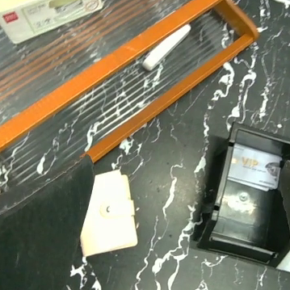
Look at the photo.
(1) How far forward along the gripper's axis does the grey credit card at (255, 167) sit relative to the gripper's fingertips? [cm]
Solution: about 19.5 cm
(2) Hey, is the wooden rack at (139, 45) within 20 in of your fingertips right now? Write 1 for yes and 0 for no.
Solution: 1
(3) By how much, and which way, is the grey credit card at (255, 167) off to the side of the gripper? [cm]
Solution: right 10.4 cm
